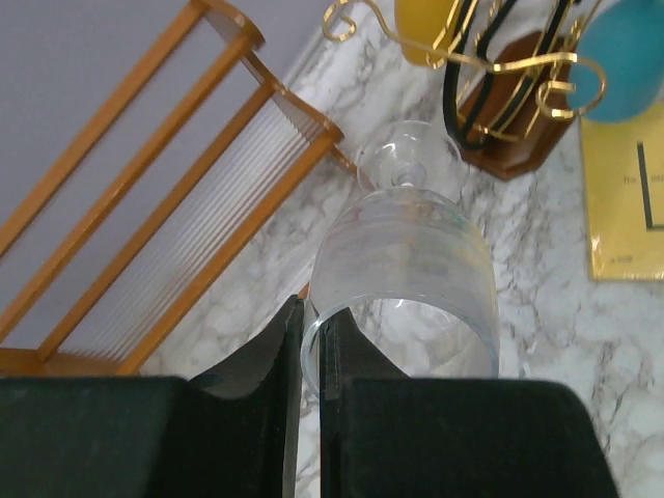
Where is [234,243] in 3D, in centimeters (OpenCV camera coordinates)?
(-11.7, -1.3, 47.2)

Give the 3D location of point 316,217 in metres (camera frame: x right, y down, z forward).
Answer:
(-0.029, -0.057, 0.627)

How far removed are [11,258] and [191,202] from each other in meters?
0.32

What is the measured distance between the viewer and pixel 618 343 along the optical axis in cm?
44.3

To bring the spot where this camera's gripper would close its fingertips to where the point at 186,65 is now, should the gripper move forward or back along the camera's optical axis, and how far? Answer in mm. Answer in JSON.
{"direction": "forward", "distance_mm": 257}

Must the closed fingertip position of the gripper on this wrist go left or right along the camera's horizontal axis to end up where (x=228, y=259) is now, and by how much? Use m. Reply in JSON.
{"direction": "left", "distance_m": 0.117}

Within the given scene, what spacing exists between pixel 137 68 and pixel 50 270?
0.698ft

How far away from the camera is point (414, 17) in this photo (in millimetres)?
447

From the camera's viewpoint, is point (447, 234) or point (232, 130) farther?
point (232, 130)

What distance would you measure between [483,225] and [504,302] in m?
0.10

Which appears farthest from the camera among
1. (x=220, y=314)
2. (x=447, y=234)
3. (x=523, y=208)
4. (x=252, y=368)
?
(x=220, y=314)

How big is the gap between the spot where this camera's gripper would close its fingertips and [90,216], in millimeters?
316

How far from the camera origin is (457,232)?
149 mm

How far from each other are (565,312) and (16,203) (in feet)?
2.25

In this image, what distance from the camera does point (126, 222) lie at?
0.56 m

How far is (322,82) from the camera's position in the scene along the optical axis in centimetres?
69.6

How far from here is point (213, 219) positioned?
0.69 metres

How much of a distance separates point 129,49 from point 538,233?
0.57 meters

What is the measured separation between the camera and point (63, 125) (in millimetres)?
504

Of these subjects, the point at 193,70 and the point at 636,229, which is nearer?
the point at 193,70

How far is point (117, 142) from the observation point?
414mm

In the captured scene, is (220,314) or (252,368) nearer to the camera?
(252,368)

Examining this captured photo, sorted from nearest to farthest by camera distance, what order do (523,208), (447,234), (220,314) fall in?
(447,234) → (523,208) → (220,314)

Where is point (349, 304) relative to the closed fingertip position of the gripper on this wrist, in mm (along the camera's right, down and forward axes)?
(11, -4, -29)

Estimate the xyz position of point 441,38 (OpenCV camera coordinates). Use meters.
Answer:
(0.087, -0.178, 0.334)

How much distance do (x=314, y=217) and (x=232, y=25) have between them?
310 mm

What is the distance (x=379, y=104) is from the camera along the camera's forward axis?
642 mm
